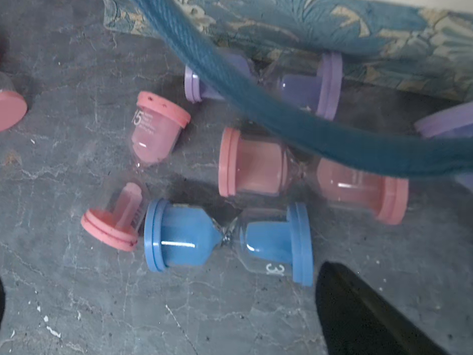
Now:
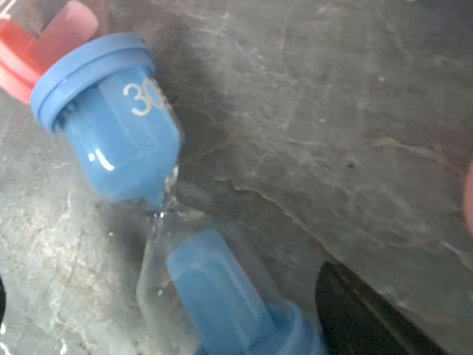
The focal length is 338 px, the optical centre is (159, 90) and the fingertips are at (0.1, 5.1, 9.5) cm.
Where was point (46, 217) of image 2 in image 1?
[59, 251]
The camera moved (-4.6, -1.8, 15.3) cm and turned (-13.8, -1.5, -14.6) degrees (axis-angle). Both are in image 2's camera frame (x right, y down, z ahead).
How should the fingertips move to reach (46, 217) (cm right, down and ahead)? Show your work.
Same point in image 1: (59, 251)
Lens distortion: small, but non-square pixels can throw off triangulation
Depth by eye ≈ 13.7 cm
Right of the camera ≈ -4.5 cm
Down from the camera ≈ 4.8 cm
Offset = (right, down, depth) − fingertips = (-4.5, 4.8, 13.7) − (0.1, 5.1, 9.5) = (-4.6, -0.3, 4.2) cm
If I closed now, would that point be between the fingertips? no
